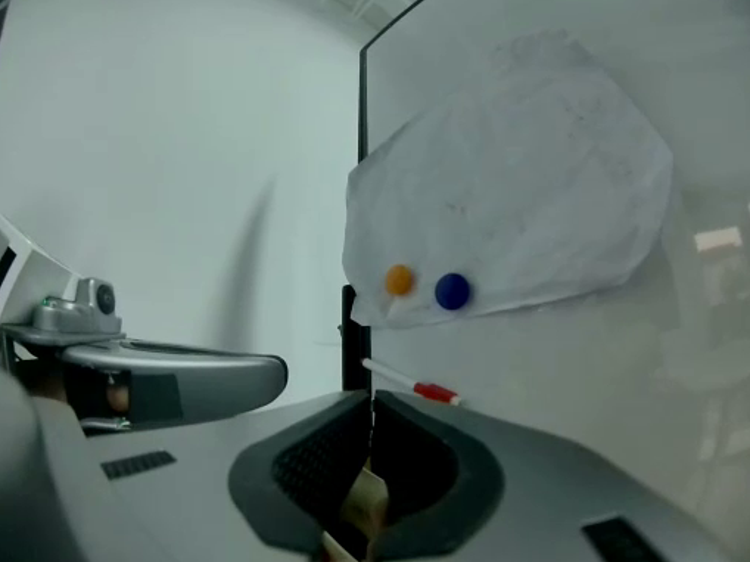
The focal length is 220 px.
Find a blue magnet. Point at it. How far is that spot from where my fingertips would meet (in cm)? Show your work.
Where the fingertips would meet: at (355, 385), depth ≈ 10.7 cm
Blue magnet: at (453, 291), depth ≈ 16.4 cm
Forward = object depth - fingertip depth = 16.4 - 10.7 = 5.7 cm
Right of the fingertips ≈ 7.1 cm
Down from the fingertips ≈ -4.5 cm
Straight-line distance = √(forward² + right² + down²) = √(5.7² + 7.1² + (-4.5)²) = 10.2 cm
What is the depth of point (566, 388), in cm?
10.0
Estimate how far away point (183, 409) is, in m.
0.068
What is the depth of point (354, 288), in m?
0.255
